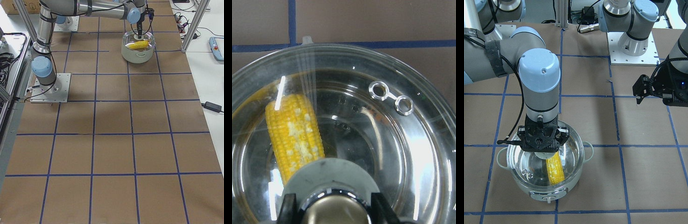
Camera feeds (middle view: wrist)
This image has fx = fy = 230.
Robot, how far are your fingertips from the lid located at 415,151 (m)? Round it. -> 0.12 meters
